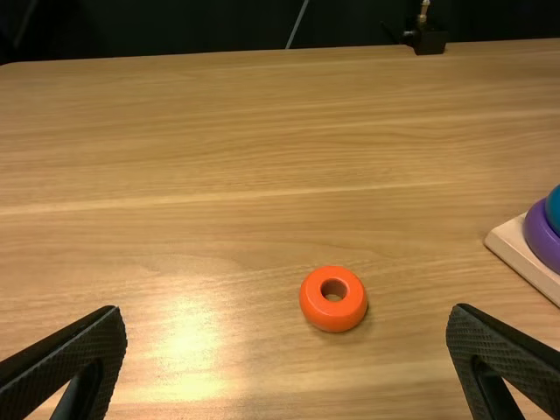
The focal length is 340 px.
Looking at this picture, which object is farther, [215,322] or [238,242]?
[238,242]

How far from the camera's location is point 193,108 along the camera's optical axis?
424 mm

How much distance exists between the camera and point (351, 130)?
0.38 metres

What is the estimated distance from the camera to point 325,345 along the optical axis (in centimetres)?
20.9

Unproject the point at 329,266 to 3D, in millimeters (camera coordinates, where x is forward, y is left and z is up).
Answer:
(228, -31, -39)

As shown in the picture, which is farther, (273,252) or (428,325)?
(273,252)

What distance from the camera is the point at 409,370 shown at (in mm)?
197

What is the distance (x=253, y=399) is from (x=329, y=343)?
0.06 m

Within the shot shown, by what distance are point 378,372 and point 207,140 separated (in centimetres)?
28.0

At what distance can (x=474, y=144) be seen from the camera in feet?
1.18

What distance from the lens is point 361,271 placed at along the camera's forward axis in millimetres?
247

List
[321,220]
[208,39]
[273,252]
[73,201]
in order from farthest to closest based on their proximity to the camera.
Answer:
[208,39]
[73,201]
[321,220]
[273,252]

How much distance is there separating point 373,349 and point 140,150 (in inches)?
11.68

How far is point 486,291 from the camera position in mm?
233

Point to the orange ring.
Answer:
[332,315]

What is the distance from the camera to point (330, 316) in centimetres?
20.3

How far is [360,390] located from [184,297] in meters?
0.13

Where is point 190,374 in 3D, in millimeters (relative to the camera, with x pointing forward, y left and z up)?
(198, 54, -97)
